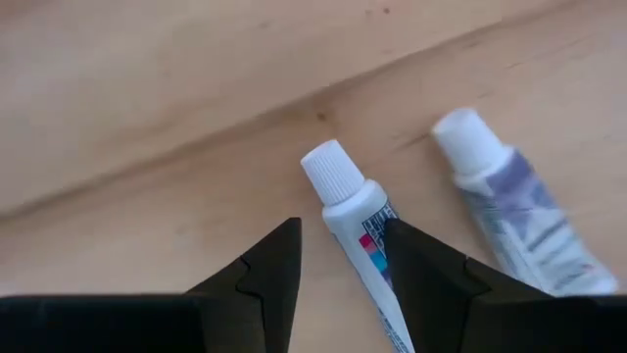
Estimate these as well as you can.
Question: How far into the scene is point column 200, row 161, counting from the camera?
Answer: Around 0.12 meters.

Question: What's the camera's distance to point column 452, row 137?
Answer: Around 0.11 meters.

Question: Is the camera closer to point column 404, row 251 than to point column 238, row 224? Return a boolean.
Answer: True

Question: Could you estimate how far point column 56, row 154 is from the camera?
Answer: Around 0.12 meters.

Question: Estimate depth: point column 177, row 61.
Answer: Around 0.12 meters.

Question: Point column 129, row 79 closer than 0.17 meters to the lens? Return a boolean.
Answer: True

